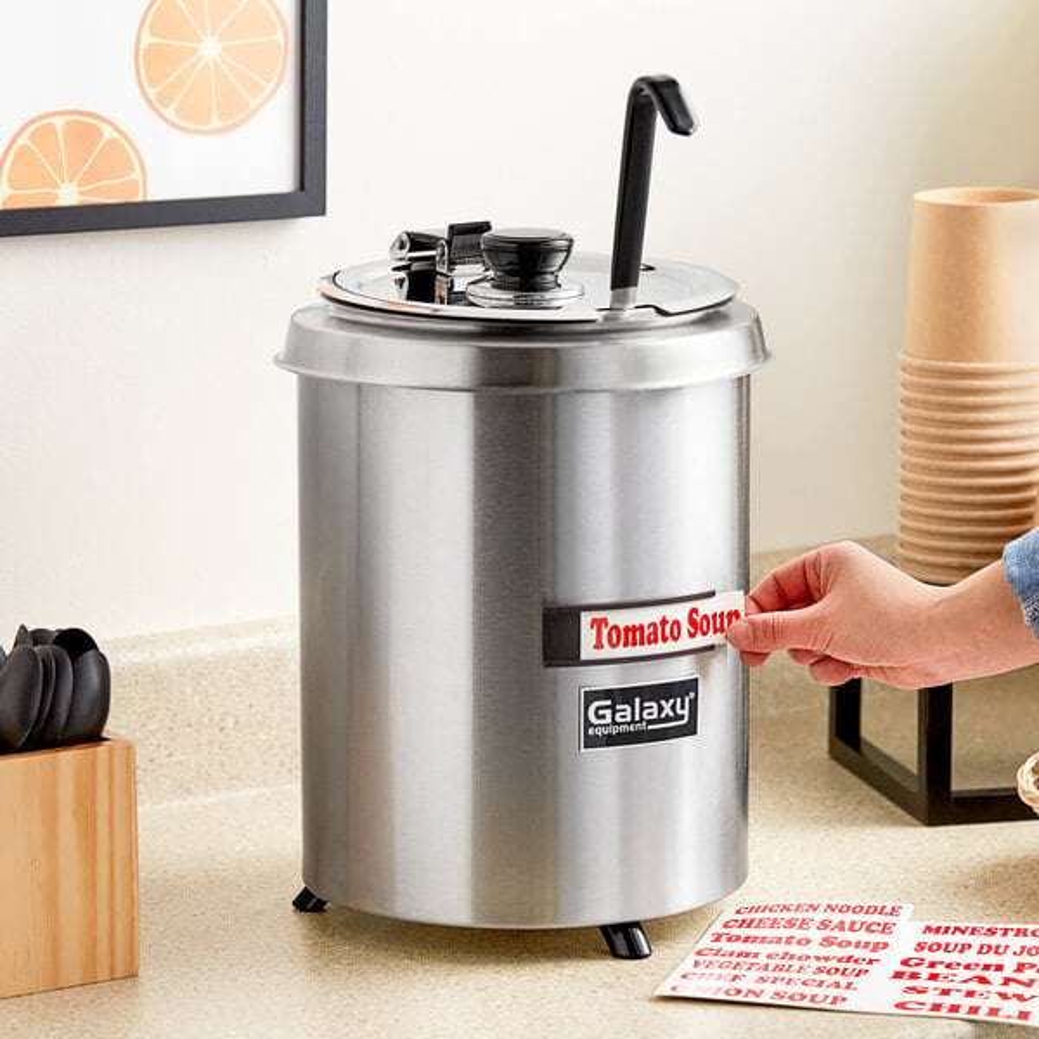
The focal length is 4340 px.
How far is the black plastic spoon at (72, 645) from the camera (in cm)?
239.2
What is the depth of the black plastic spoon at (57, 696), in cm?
234.8
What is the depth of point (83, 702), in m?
2.35
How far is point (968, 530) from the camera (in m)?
2.67
